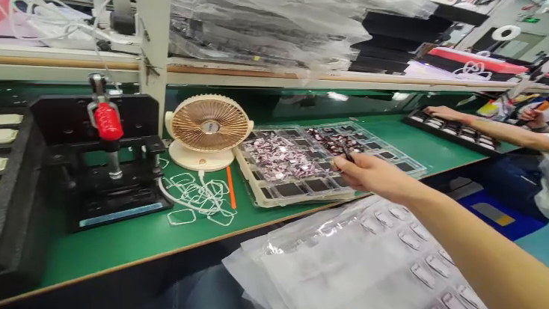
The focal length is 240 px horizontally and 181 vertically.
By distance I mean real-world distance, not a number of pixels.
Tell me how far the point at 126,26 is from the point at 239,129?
0.321 m

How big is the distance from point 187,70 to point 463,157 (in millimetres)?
1048

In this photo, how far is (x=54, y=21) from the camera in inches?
13.85

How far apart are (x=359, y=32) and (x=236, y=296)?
73.8 centimetres

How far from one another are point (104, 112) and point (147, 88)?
20.1 centimetres

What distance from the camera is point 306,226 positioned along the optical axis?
1.661 feet

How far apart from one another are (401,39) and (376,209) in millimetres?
597

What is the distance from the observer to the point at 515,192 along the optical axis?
143.2 cm

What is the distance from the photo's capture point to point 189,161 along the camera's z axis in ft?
1.665

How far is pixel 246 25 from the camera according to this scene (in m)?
0.382

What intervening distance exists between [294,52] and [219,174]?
36.8cm

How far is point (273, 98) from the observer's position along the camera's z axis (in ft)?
4.184

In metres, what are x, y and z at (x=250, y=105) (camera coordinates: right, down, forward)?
(-0.132, -0.342, 1.223)

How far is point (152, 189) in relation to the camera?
15.95 inches

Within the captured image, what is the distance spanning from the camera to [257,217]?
460 millimetres

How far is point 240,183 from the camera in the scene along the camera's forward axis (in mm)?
515

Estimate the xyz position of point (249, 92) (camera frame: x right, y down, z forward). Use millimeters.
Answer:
(-133, -423, 1189)

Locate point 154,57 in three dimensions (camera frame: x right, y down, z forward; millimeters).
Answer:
(-191, -205, 338)
